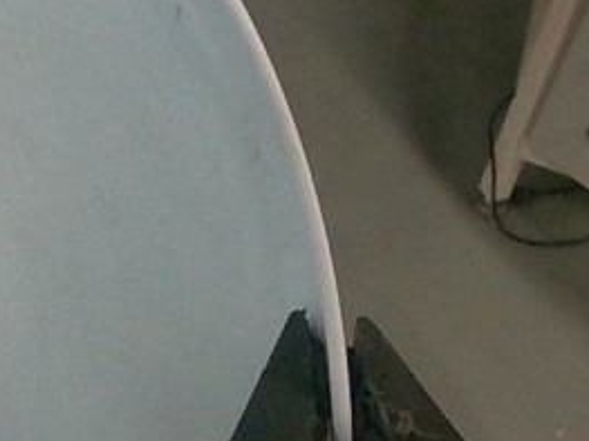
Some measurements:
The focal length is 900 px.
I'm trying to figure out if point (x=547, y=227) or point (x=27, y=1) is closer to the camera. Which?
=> Point (x=27, y=1).
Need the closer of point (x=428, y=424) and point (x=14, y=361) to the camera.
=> Point (x=428, y=424).
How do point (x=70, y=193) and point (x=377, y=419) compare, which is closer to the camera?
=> Point (x=377, y=419).
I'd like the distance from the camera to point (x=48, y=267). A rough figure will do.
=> 12 centimetres.
